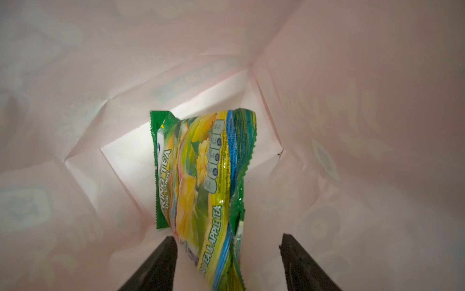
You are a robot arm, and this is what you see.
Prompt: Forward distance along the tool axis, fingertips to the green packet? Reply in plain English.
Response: Measured along the approach axis, the fingertips are short of the green packet by 44 millimeters.

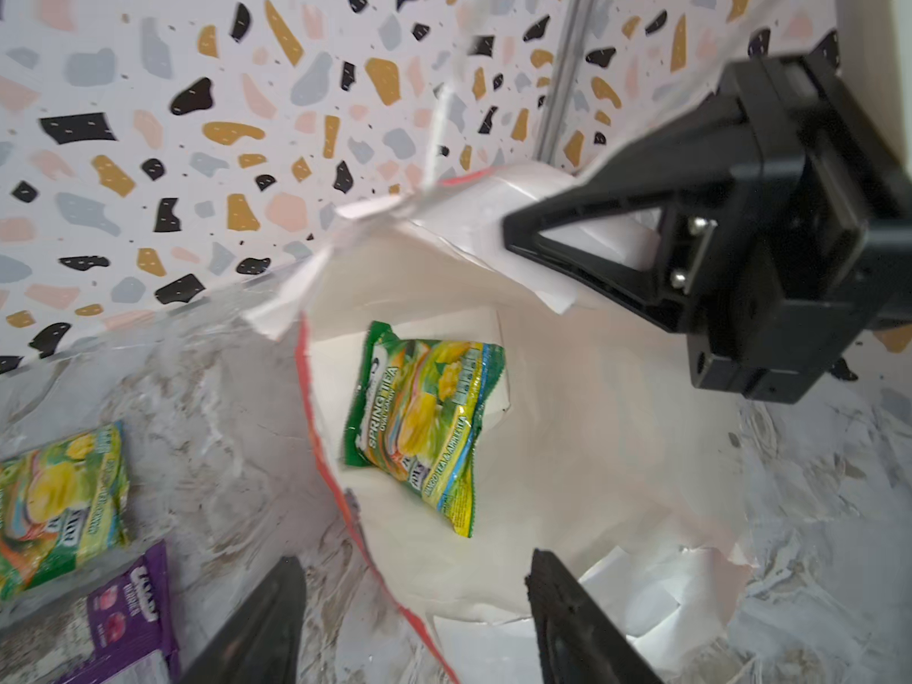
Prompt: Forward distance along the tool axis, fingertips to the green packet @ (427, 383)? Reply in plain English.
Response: Measured along the approach axis, the fingertips are short of the green packet @ (427, 383) by 193 millimeters.

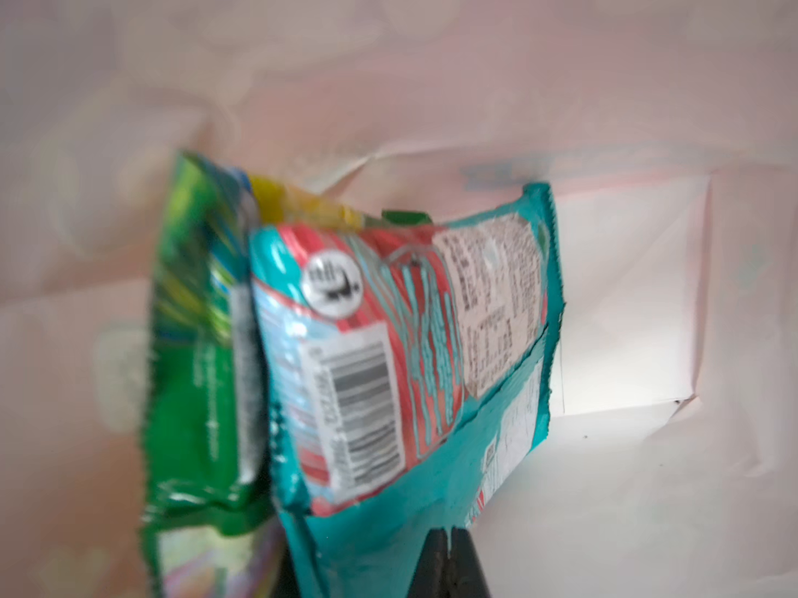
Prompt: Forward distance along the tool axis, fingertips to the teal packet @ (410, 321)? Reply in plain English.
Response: Measured along the approach axis, the fingertips are short of the teal packet @ (410, 321) by 15 millimeters.

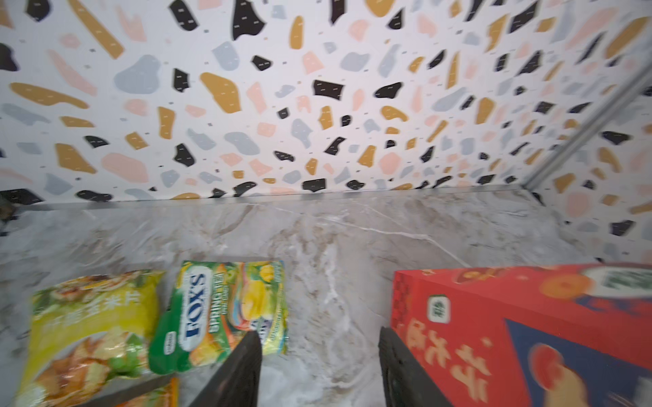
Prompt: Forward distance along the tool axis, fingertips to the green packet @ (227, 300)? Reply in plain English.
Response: Measured along the approach axis, the fingertips are short of the green packet by 151 millimeters.

